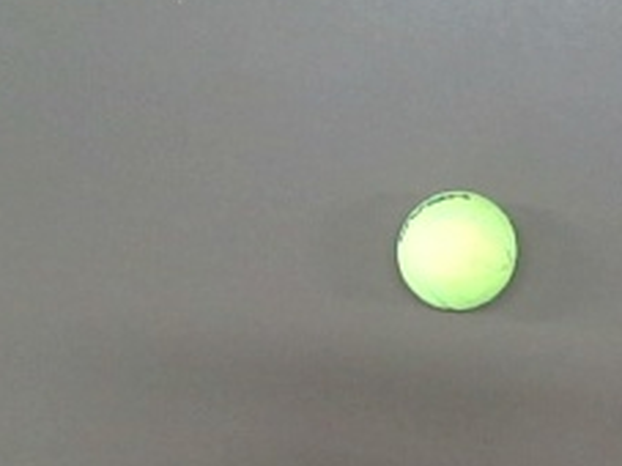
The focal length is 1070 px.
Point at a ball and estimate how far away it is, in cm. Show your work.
Position in the image: (456, 250)
Opposite edges: (395, 250), (519, 250)
Apparent span = 519 - 395 = 124 px
Real span: about 6.8 cm
Distance from the camera = focal length * real span / apparent span = 1070 * 6.8 / 124 = 58.7 cm
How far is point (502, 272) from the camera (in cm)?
59.4
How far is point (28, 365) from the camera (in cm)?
63.6
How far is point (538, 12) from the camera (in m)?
0.60
